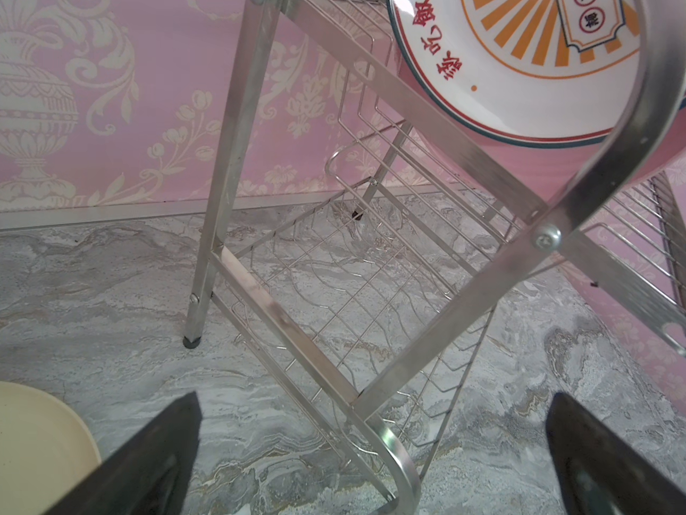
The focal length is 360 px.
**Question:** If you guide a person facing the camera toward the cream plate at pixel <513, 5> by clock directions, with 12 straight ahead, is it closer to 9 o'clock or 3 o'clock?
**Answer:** 9 o'clock

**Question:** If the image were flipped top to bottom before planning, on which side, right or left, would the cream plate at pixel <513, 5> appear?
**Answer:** right

